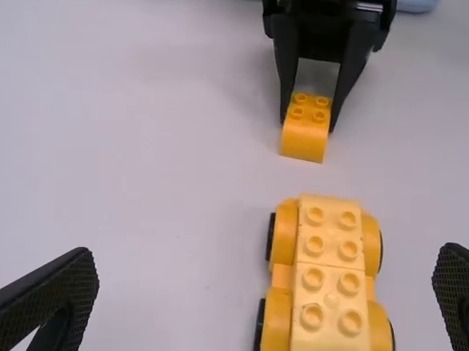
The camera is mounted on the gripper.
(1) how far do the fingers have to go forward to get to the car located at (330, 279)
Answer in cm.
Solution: 4.4 cm
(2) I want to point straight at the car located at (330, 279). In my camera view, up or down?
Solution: down
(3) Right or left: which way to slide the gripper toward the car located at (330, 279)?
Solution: right
